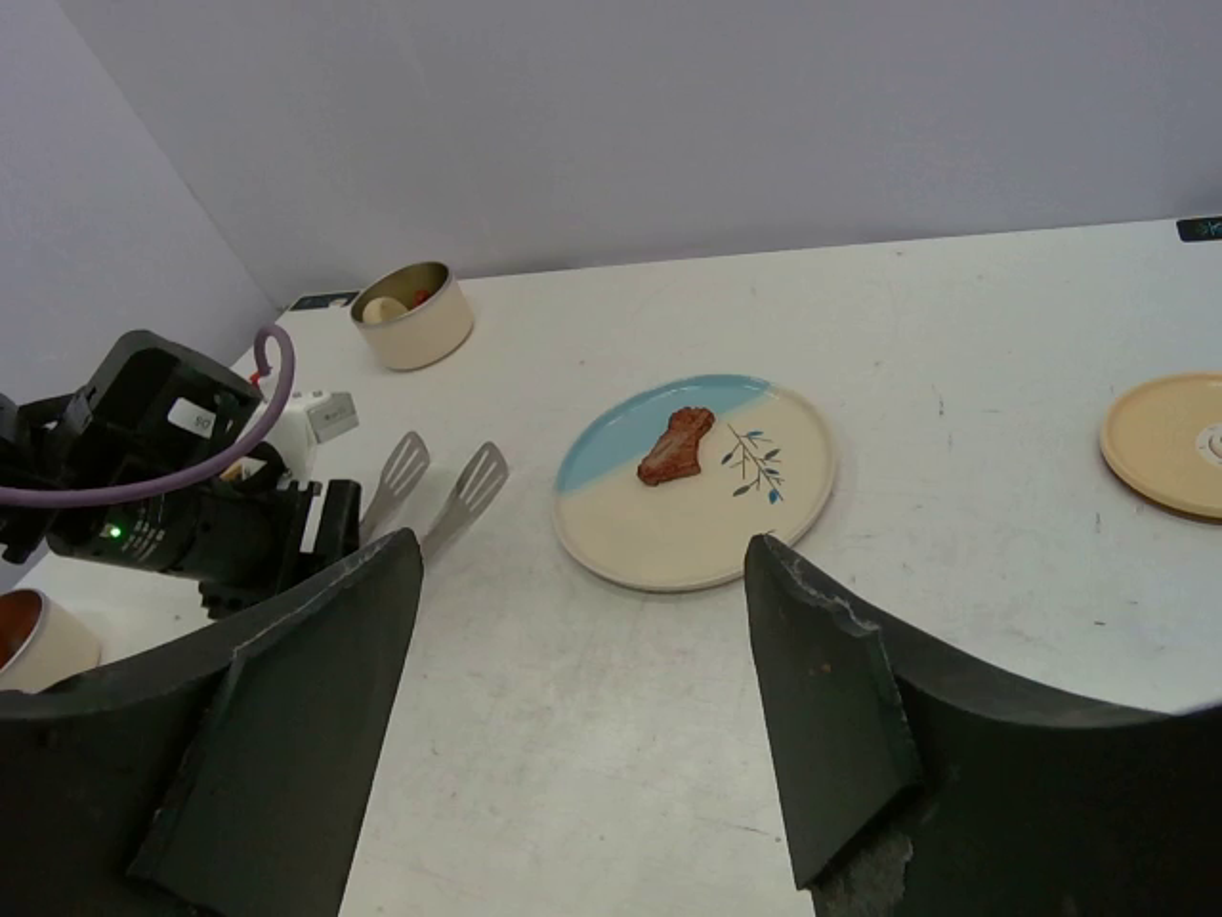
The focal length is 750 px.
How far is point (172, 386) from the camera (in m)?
0.380
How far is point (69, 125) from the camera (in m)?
0.809
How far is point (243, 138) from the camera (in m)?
0.864
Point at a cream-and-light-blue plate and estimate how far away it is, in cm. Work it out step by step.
Location: (676, 535)
Opposite edges: (556, 530), (831, 438)
Size in pixels = √((831 - 556)² + (530 - 438)²) = 290 px
Actual size ≈ 20.8 cm
Depth = focal length · actual size / size in pixels = 750 · 20.8 / 290 = 53.8 cm
